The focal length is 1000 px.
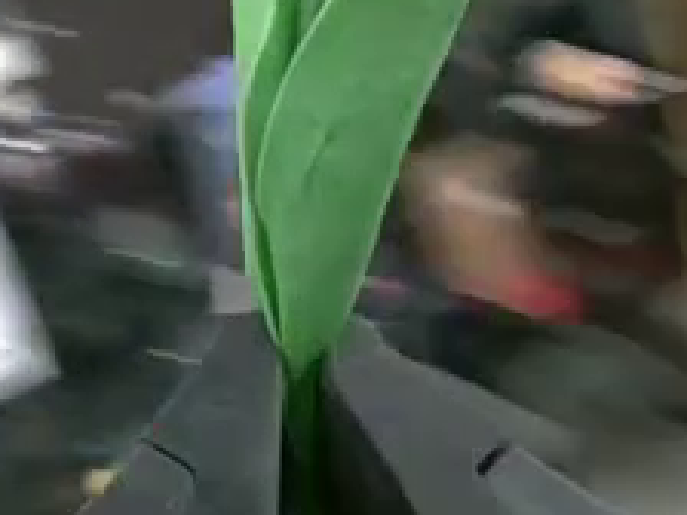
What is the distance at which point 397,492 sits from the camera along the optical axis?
73 mm

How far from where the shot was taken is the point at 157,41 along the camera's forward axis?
322.8 centimetres

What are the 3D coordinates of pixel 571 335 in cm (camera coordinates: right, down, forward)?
(65.1, 22.1, 302.5)

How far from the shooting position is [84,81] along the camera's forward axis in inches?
125.14

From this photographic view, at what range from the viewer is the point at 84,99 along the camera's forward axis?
3180 millimetres

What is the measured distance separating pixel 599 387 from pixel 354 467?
301.4cm

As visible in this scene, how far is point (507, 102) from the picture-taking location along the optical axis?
2.989 meters

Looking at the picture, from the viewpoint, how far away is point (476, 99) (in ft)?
9.757

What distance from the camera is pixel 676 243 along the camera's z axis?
3.079 metres

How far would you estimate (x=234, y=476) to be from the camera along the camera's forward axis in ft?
0.227

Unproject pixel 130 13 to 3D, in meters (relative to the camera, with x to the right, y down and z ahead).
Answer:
(-0.713, -0.812, 3.206)

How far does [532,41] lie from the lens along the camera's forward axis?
299.4 cm

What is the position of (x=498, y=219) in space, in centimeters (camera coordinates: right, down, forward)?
(44.2, -11.8, 300.1)
